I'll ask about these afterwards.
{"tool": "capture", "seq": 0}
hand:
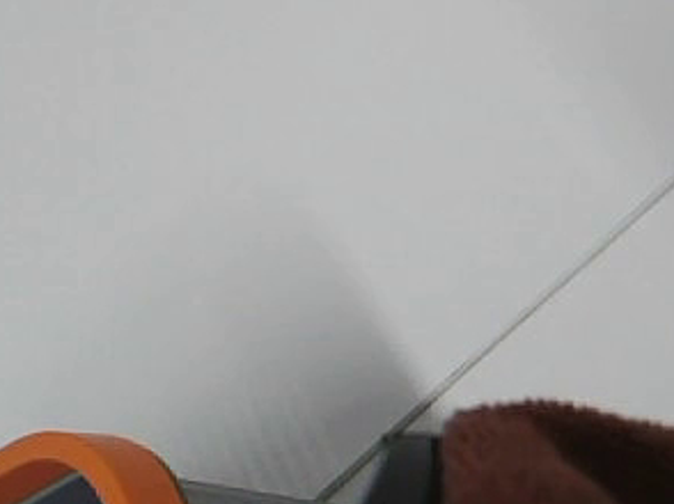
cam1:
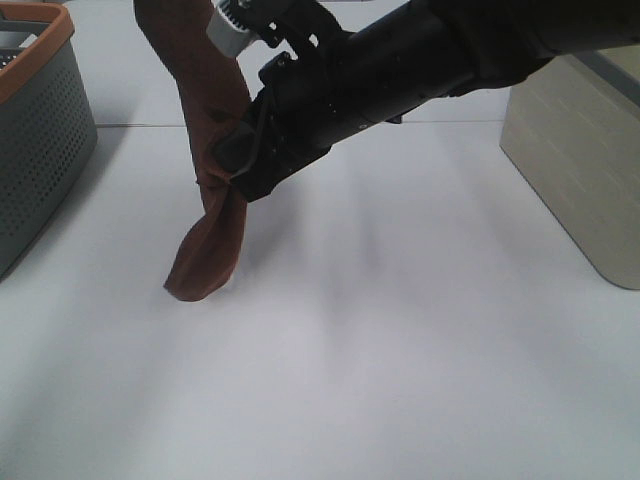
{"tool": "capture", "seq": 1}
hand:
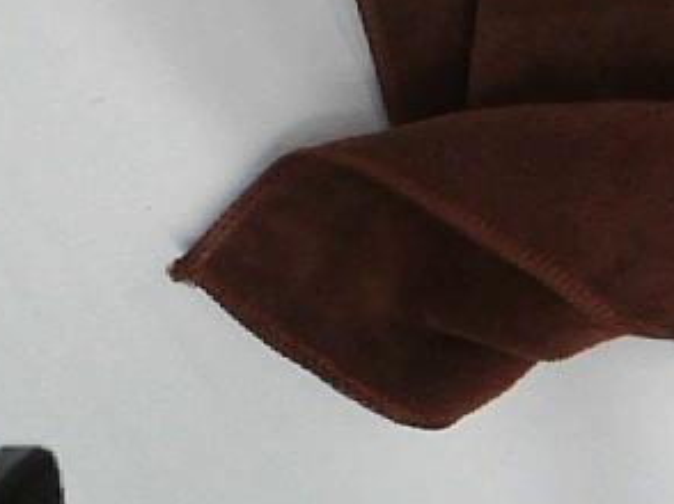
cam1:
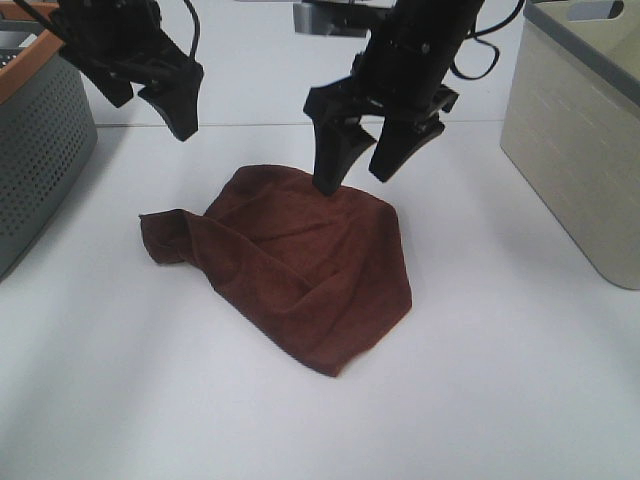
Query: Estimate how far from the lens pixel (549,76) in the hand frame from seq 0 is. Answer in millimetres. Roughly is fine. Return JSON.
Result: {"estimate_mm": 527}
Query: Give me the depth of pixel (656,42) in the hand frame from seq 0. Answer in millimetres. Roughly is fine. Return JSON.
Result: {"estimate_mm": 497}
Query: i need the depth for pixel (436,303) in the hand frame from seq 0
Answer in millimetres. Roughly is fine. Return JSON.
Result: {"estimate_mm": 536}
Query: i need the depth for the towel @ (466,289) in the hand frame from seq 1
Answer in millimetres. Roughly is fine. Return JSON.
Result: {"estimate_mm": 285}
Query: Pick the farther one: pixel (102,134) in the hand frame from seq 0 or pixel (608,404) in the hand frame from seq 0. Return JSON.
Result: {"estimate": "pixel (102,134) in the hand frame from seq 0"}
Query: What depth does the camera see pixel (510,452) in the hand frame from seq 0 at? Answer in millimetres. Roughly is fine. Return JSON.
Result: {"estimate_mm": 103}
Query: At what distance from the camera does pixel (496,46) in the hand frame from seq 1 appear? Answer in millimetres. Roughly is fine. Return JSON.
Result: {"estimate_mm": 282}
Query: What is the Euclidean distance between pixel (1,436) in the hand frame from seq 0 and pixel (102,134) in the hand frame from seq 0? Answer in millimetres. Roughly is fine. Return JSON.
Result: {"estimate_mm": 191}
